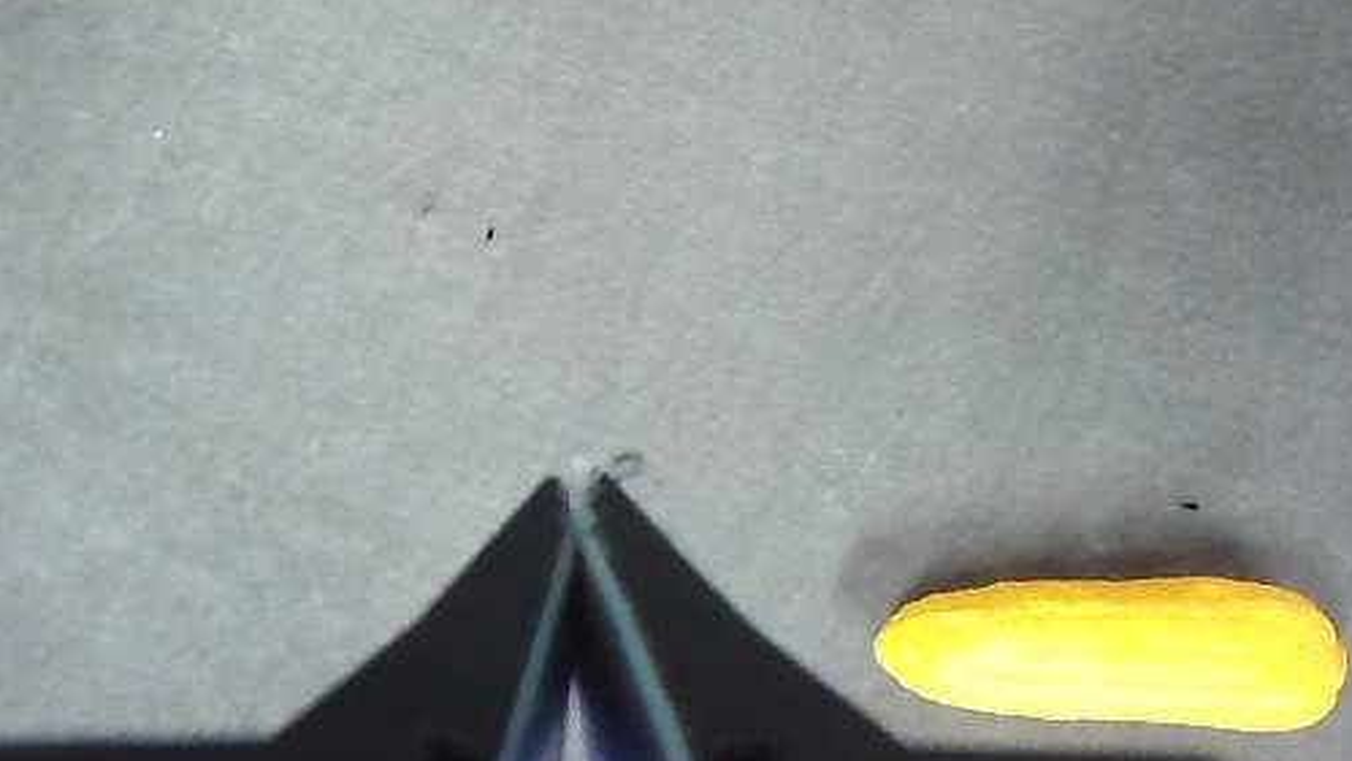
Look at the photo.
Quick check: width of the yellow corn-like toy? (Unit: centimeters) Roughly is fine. My estimate is 4 cm.
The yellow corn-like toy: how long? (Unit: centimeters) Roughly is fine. Maybe 14 cm.
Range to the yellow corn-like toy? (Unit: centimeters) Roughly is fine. About 36 cm from the camera.
